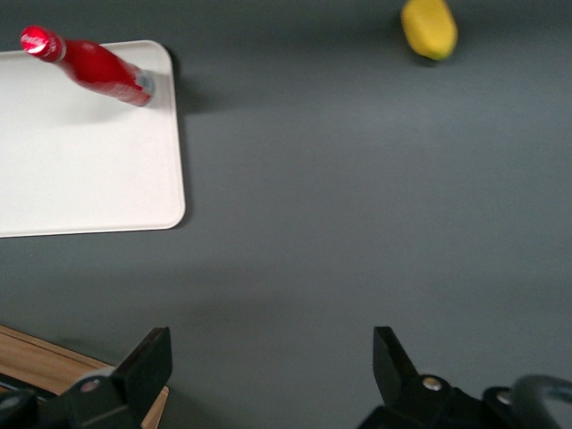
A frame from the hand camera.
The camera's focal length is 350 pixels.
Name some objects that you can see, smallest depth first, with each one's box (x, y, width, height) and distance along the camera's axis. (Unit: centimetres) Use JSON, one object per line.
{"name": "red bottle", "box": [21, 26, 133, 80], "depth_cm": 36.1}
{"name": "yellow lemon", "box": [401, 0, 57, 61], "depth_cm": 42.5}
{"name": "white tray", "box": [0, 41, 185, 196], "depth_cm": 51.3}

